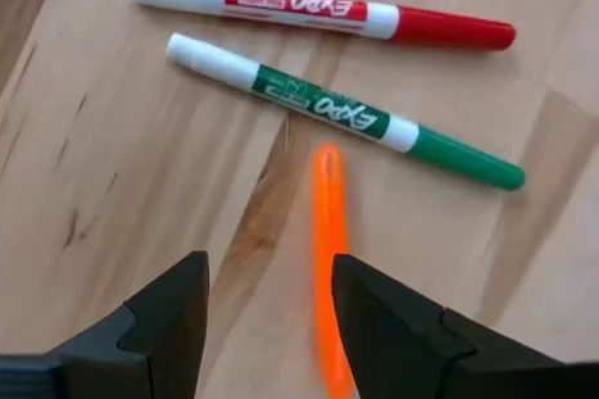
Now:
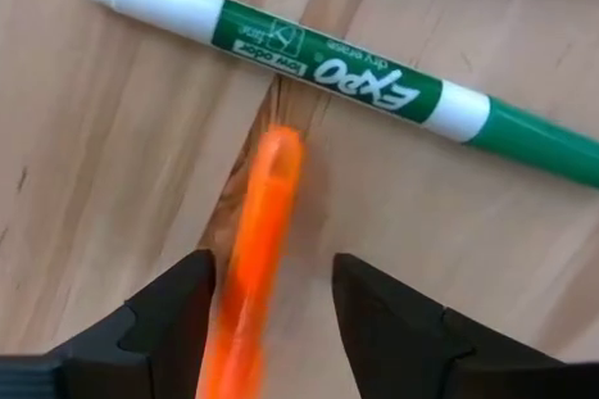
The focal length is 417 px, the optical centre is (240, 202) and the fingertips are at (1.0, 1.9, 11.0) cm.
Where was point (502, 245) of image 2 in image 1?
[440, 232]
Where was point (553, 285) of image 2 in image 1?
[481, 265]
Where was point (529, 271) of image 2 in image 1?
[462, 253]
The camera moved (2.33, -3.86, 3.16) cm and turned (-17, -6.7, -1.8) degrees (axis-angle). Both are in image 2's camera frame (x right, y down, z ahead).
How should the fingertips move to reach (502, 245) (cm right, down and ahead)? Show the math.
In image 1: (440, 232)
Lens distortion: small
Corrected for the turn = (440, 232) rotated by (17, 6.7, 1.8) degrees = (510, 112)
Parallax in y = 112 - 245 = -133 px
Pixels from centre = 112 - 202 = -90 px
Depth = (focal length · move down - pixels from centre · move ahead) / parallax = (417 · (-3.86) - (-90) · 3.16) / (-133) = (-1609.62 - (-284.4)) / (-133) = -1325.22 / (-133) = 10.0 cm
Right of the camera = (x - centre x) · depth / focal length = (502 - 240) · 10.0 / 417 = 6.3 cm
Down from the camera = (y - centre y) · depth / focal length = (245 - 202) · 10.0 / 417 = 1.0 cm
Offset = (right, down, depth) - fingertips = (6.3, 1.0, 10.0) - (1.0, 1.9, 11.0) = (5.3, -0.9, -1.0) cm
Between the fingers? no
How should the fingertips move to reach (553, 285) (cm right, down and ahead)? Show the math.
In image 1: (481, 265)
Lens distortion: small
Corrected for the turn = (481, 265) rotated by (17, 6.7, 1.8) degrees = (550, 149)
Parallax in y = 149 - 285 = -136 px
Pixels from centre = 149 - 202 = -53 px
Depth = (focal length · move down - pixels from centre · move ahead) / parallax = (417 · (-3.86) - (-53) · 3.16) / (-136) = (-1609.62 - (-167.48)) / (-136) = -1442.14 / (-136) = 10.6 cm
Right of the camera = (x - centre x) · depth / focal length = (553 - 240) · 10.6 / 417 = 8.0 cm
Down from the camera = (y - centre y) · depth / focal length = (285 - 202) · 10.6 / 417 = 2.1 cm
Offset = (right, down, depth) - fingertips = (8.0, 2.1, 10.6) - (1.0, 1.9, 11.0) = (7.0, 0.2, -0.4) cm
Between the fingers? no
